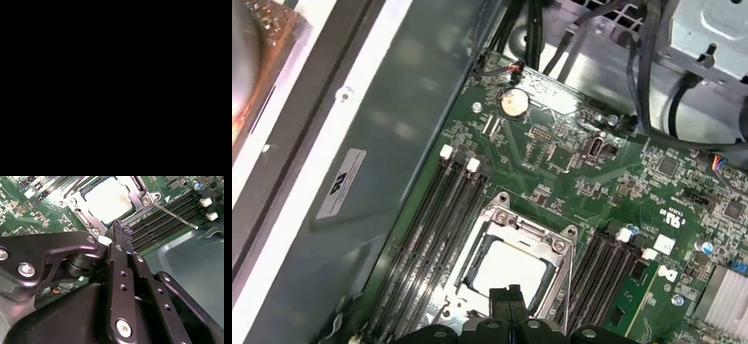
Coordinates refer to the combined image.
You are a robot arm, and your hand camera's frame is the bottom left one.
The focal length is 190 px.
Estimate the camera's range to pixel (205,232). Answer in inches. Approximately 9.0 in.
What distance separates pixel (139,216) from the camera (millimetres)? Pixel (139,216) sits about 225 mm away.
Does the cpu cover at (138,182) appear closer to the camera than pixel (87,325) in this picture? no
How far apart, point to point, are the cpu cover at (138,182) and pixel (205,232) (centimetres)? About 10.0 cm.
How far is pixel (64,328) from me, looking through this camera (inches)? Roughly 2.4 in.
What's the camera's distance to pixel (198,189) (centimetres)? 20.6 cm from the camera.
